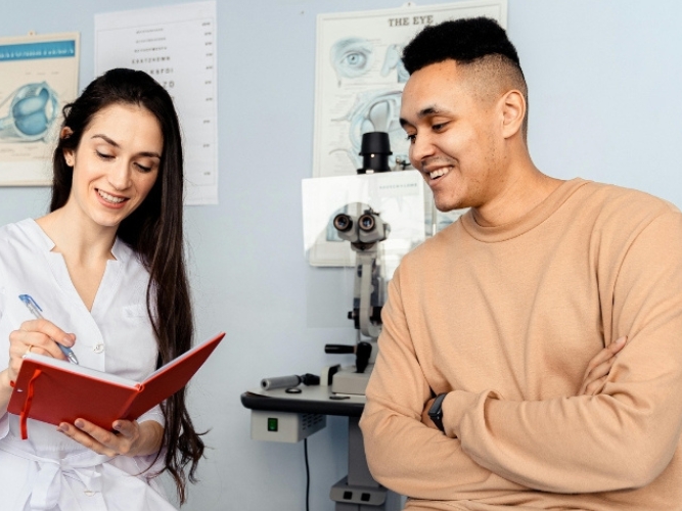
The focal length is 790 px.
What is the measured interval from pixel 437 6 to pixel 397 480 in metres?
1.63

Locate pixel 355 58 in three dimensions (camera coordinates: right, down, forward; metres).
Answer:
(0.05, -0.65, 2.62)

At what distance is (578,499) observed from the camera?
1.31m

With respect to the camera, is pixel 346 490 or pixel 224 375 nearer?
pixel 346 490

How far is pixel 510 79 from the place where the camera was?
155 centimetres

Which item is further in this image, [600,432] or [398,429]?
[398,429]

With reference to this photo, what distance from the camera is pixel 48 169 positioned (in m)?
2.95

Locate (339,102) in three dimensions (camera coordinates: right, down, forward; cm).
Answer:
(0, -51, 264)

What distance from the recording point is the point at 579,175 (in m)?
2.42

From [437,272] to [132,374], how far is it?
66 cm

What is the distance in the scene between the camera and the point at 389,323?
160 centimetres

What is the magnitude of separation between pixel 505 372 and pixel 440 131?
466 mm

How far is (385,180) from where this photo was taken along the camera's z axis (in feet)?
8.00

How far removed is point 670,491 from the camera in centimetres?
132

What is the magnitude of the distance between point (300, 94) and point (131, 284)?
3.98 feet

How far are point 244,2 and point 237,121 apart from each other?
1.36 feet

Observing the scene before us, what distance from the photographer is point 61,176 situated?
1.74 m

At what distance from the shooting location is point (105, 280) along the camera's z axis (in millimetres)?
1634

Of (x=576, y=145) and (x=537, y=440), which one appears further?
(x=576, y=145)

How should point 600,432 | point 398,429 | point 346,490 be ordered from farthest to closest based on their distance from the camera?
1. point 346,490
2. point 398,429
3. point 600,432

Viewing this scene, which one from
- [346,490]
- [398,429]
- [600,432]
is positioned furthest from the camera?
[346,490]

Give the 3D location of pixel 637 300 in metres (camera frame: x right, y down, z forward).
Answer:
(0.48, 0.07, 1.30)

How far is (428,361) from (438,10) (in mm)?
1394
